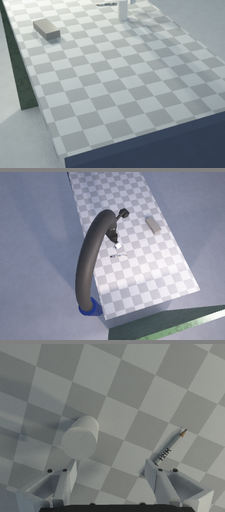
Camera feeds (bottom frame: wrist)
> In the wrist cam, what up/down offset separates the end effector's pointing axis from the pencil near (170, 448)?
10 mm up
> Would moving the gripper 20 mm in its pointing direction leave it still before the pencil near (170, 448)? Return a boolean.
true
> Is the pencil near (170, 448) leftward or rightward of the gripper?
right
